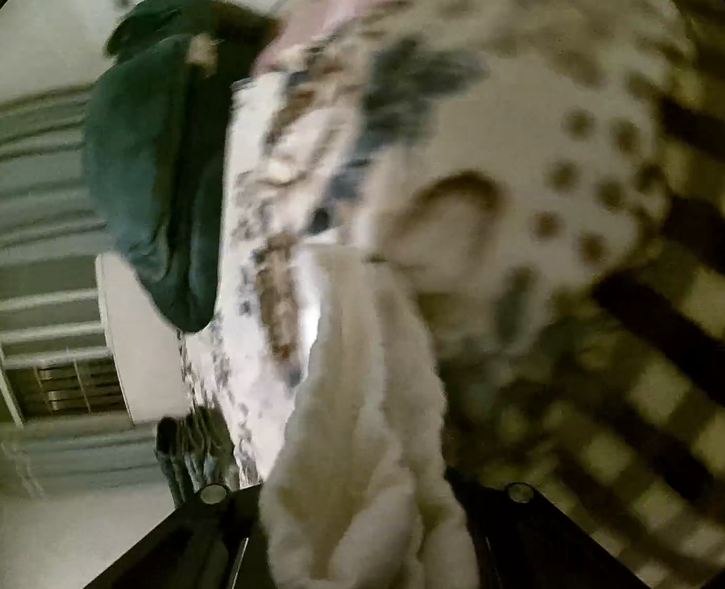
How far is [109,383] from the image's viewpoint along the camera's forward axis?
1.77 m

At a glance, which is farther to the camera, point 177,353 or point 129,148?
point 177,353

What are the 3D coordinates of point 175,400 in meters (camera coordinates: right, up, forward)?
(-1.321, -0.720, 1.898)

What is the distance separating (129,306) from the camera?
1523 mm

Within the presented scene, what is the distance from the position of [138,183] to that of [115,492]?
9.152ft

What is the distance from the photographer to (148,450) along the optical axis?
1781 millimetres

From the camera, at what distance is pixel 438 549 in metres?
0.06

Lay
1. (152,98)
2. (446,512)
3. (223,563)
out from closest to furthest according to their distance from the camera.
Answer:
1. (223,563)
2. (446,512)
3. (152,98)

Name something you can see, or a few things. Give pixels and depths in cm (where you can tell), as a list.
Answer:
- green cushion (156, 175): 38.0 cm
- white pants (363, 460)
- window (31, 341)

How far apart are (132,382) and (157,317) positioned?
1.797 ft

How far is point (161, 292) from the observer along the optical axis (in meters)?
0.47

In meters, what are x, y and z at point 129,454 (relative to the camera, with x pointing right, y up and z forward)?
(-1.756, -1.149, 1.700)

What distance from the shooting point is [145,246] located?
0.42m

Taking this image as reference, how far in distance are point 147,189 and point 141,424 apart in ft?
7.31

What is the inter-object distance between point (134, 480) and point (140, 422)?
57.3 centimetres

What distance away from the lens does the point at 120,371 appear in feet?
5.31

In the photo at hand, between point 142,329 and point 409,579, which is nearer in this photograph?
point 409,579

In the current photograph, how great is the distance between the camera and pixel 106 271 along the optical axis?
1.38 m
